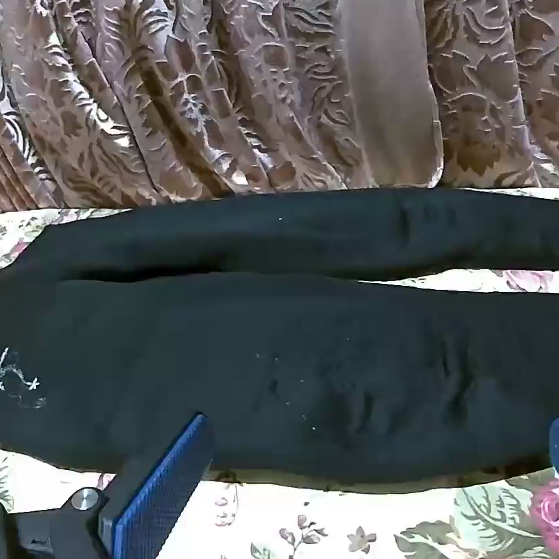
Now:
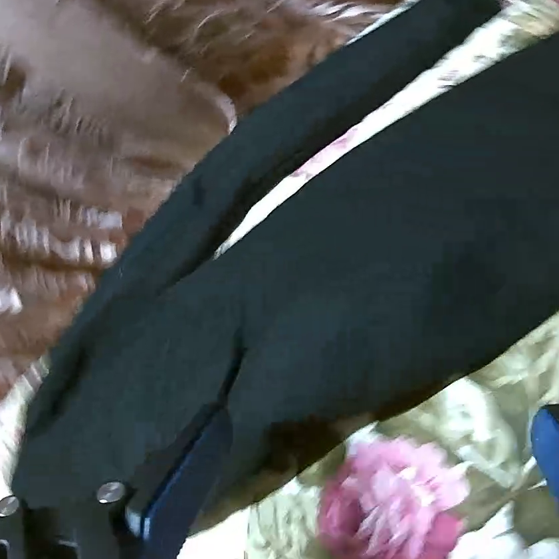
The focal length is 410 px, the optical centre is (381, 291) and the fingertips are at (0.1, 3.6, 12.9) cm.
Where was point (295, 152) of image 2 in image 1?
[503, 256]
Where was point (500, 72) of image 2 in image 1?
out of view
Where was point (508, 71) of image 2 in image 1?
out of view
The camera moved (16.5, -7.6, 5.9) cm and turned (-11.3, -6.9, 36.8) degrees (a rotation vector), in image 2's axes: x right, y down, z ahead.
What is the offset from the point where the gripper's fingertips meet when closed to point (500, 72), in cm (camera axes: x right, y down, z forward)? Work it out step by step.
Match in image 1: out of view, so can't triangulate
Depth ~ 20.9 cm
Right of the camera ~ 7.0 cm
Down from the camera ~ -12.8 cm
Offset = (right, down, depth) - fingertips = (7.0, -12.8, 20.9) - (0.1, 3.6, 12.9) = (6.9, -16.4, 8.0) cm
Between the fingers? no
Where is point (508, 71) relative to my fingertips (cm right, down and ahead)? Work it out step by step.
Match in image 1: out of view, so can't triangulate
Depth ~ 20.5 cm
Right of the camera ~ 7.3 cm
Down from the camera ~ -12.7 cm
Offset = (right, down, depth) - fingertips = (7.3, -12.7, 20.5) - (0.1, 3.6, 12.9) = (7.2, -16.3, 7.6) cm
Between the fingers? no
